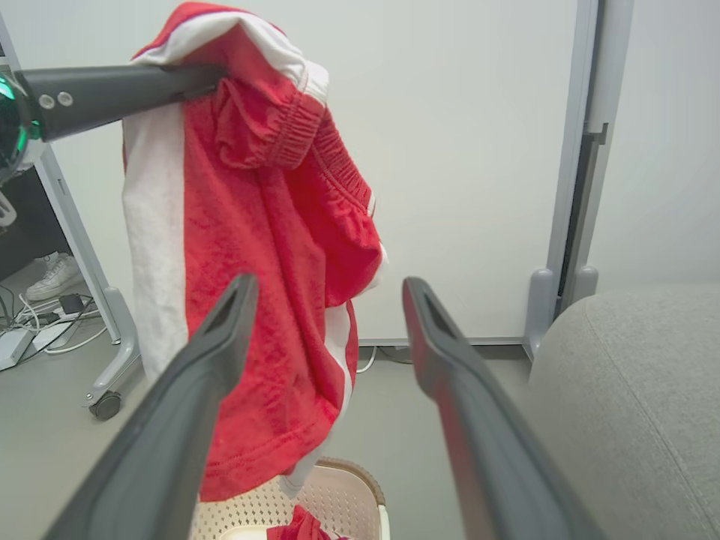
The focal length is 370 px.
distance camera the point at column 392, row 243
A) 71.6 centimetres
B) 45.5 centimetres
A
distance camera the point at column 507, row 127
A) 17.5 centimetres
B) 32.6 centimetres
C) 61.0 centimetres
D) 113.9 centimetres
C
distance camera the point at column 712, row 327
A) 57.2 centimetres
B) 36.2 centimetres
B
distance camera the point at column 543, row 112
A) 27.5 centimetres
B) 59.5 centimetres
B
